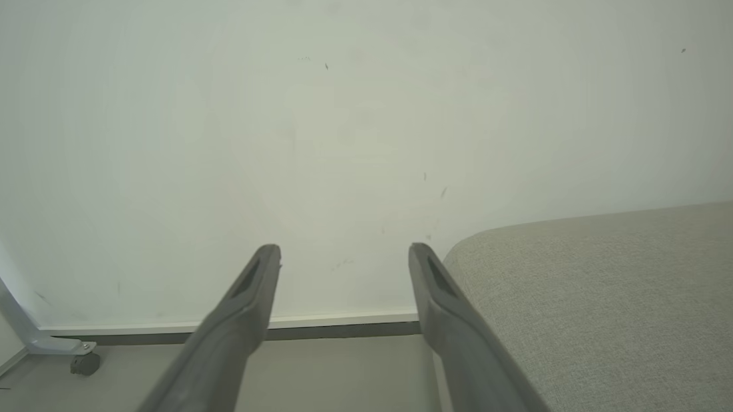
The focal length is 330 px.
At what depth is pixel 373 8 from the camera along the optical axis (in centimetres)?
49.8

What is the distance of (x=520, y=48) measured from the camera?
0.506 metres

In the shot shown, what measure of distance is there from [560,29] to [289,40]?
1.352 ft

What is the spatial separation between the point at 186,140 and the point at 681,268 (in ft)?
2.390

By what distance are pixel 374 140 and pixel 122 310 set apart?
2.510 ft

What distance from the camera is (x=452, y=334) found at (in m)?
0.075

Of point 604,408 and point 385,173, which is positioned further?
point 385,173

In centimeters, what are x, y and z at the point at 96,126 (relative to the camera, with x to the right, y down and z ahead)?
(-52.4, -15.4, 59.8)

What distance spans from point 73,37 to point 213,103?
0.270 m

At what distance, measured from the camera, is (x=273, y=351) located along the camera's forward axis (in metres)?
0.736

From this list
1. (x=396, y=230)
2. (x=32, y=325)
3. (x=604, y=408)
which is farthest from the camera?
(x=32, y=325)

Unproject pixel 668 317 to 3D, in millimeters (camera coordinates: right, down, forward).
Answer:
(251, 92, 265)

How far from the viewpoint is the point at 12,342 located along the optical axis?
0.725 meters

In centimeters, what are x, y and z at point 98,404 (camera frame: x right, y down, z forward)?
(-59.4, 44.0, 65.3)

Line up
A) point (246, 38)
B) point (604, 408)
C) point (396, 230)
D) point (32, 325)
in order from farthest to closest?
1. point (32, 325)
2. point (396, 230)
3. point (246, 38)
4. point (604, 408)

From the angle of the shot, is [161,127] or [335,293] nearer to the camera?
[161,127]

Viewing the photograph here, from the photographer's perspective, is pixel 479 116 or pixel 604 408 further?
pixel 479 116

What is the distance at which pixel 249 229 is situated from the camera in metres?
0.660

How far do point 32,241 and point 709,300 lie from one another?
3.876 feet

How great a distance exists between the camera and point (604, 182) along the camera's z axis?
57.1cm

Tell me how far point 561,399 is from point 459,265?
0.214m

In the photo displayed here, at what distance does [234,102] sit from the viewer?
0.564 m

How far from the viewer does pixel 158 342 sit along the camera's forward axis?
0.799 m
